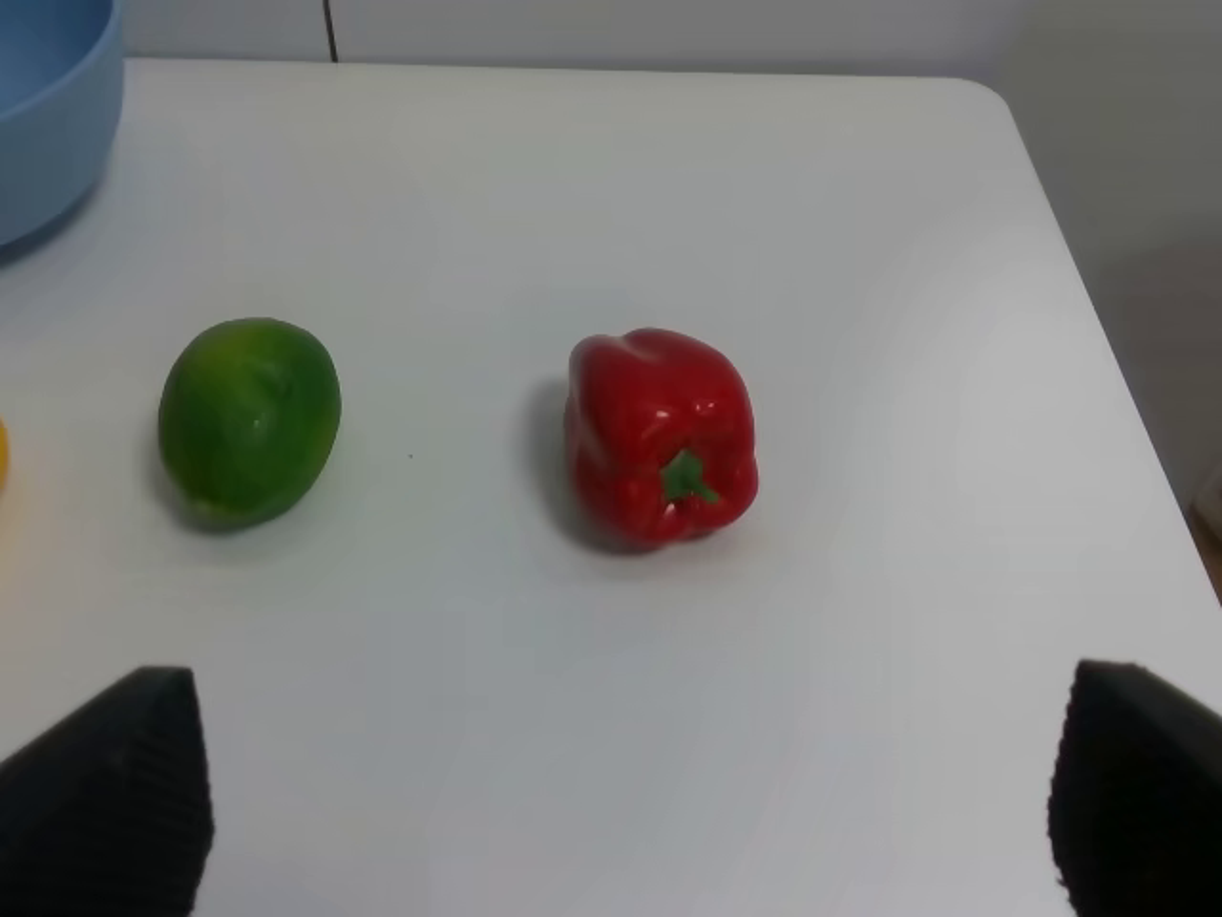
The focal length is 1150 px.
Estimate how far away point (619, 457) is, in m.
0.426
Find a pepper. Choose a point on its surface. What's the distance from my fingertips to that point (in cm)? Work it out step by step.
Where the fingertips would meet: at (651, 761), depth ≈ 12.0 cm
Pepper: at (659, 425), depth ≈ 42.2 cm
Ahead = object depth - fingertip depth = 42.2 - 12.0 = 30.2 cm
Right of the fingertips ≈ 1.5 cm
Down from the fingertips ≈ -4.6 cm
Straight-line distance = √(ahead² + right² + down²) = √(30.2² + 1.5² + (-4.6)²) = 30.6 cm
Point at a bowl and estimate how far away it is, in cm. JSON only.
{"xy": [62, 46], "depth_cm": 54.8}
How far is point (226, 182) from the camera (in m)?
0.576
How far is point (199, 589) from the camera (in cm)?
42.8
